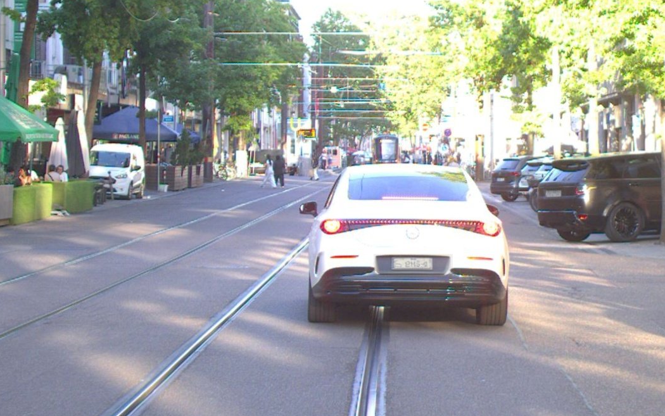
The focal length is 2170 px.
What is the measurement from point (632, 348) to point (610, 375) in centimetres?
249

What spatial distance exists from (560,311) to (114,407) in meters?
9.48

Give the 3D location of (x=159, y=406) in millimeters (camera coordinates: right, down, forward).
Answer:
(-1061, 1210, 13367)

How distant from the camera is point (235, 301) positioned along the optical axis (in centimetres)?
2287

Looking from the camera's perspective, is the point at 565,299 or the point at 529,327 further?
the point at 565,299

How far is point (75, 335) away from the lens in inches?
724

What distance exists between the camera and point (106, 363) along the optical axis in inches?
621

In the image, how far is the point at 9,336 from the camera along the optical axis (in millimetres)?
18313

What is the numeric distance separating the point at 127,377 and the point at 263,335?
356cm

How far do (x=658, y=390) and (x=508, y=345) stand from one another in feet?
11.9

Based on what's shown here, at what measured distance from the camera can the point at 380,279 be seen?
18.6 metres

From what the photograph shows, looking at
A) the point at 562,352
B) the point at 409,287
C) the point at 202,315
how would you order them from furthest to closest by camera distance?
the point at 202,315, the point at 409,287, the point at 562,352

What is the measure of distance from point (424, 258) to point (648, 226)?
2362 centimetres

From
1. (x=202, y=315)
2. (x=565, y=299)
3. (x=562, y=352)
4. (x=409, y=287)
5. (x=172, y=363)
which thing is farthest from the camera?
(x=565, y=299)

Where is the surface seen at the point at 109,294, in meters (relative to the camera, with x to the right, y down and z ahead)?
(-2.46, 0.94, 24.07)

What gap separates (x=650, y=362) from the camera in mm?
16646

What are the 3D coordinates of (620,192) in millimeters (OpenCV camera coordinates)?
(5538, -304, 41478)

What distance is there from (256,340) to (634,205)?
24.5 metres

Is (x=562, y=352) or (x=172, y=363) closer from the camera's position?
(x=172, y=363)

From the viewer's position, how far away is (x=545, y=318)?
2107cm

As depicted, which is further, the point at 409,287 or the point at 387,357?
the point at 409,287

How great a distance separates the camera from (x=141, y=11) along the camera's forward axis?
72.0m

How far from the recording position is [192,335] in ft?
60.7
